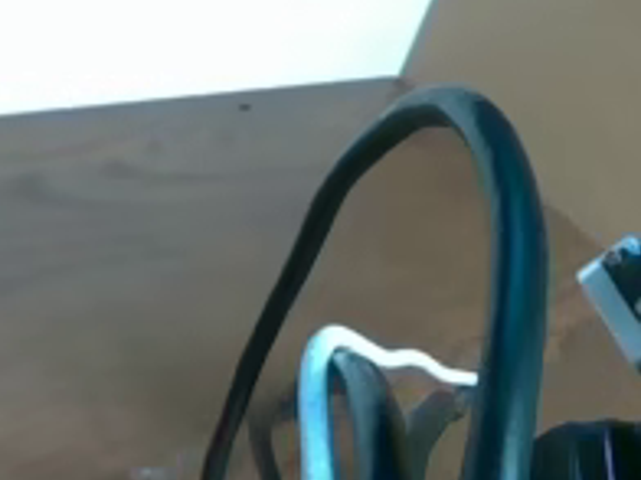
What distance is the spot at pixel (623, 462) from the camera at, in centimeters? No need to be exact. 28 centimeters
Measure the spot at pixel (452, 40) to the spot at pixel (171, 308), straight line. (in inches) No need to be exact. 19 inches
